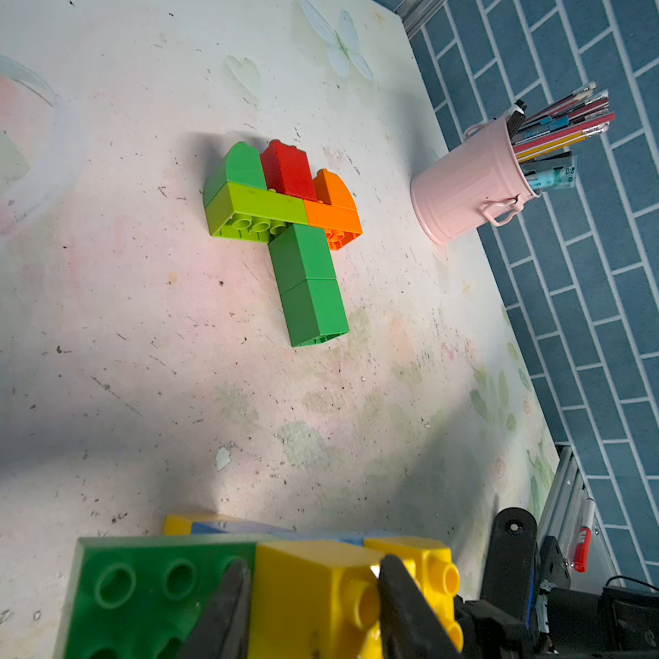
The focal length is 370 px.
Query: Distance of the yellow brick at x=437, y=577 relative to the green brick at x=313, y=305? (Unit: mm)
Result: 180
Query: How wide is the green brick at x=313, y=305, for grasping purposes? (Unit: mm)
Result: 43
